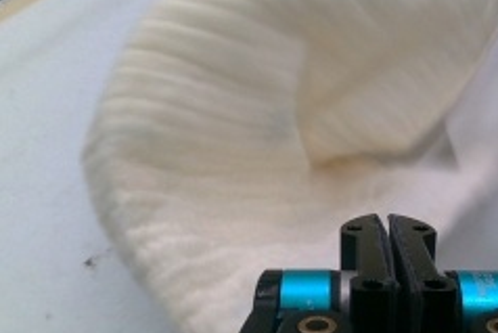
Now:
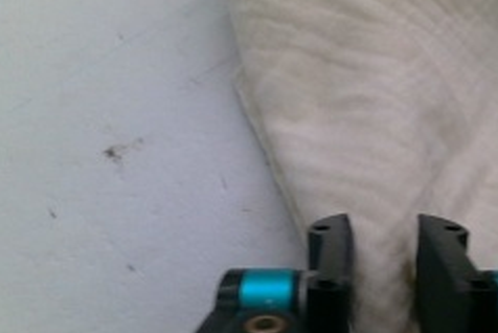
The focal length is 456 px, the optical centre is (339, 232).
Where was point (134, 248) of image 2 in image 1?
[105, 332]
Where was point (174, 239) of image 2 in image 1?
[133, 321]
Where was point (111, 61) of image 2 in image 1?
[90, 192]
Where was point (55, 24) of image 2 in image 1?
[50, 171]
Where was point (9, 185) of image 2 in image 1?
[18, 299]
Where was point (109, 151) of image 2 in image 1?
[88, 262]
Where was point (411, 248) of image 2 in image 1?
hidden
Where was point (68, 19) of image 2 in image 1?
[59, 166]
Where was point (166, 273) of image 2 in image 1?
out of view
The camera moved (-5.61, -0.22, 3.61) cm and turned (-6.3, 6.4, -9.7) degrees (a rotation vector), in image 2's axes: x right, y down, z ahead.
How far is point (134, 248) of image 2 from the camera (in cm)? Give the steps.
Match in image 1: (105, 332)
Lens distortion: small
Without the rotation = (105, 332) rotated by (6.3, -6.4, 9.7) degrees = (30, 238)
Parallax in x = 30 - 134 = -104 px
Pixels from centre = 30 - 339 = -309 px
Depth = (focal length · move right - pixels from centre · move ahead) / parallax = (456 · (-5.61) - (-309) · 3.61) / (-104) = (-2558.16 - (-1115.49)) / (-104) = -1442.67 / (-104) = 13.9 cm
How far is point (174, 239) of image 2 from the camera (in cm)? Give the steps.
Match in image 1: (133, 321)
Lens distortion: small
Without the rotation = (133, 321) rotated by (6.3, -6.4, 9.7) degrees = (62, 232)
Parallax in x = 62 - 174 = -112 px
Pixels from centre = 62 - 339 = -277 px
Depth = (focal length · move right - pixels from centre · move ahead) / parallax = (456 · (-5.61) - (-277) · 3.61) / (-112) = (-2558.16 - (-999.97)) / (-112) = -1558.19 / (-112) = 13.9 cm
